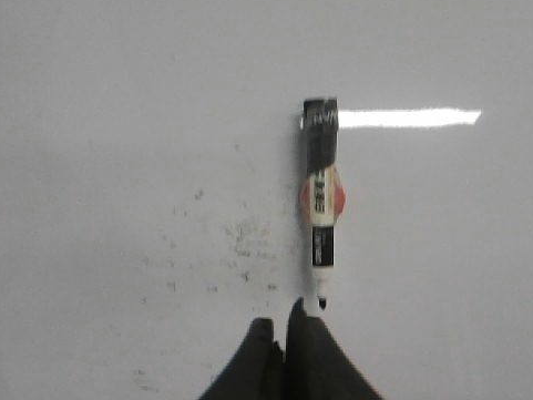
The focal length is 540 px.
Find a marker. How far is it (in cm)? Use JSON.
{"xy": [323, 197], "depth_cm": 33.9}
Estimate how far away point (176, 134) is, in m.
0.351
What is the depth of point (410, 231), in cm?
37.3
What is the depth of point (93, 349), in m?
0.375
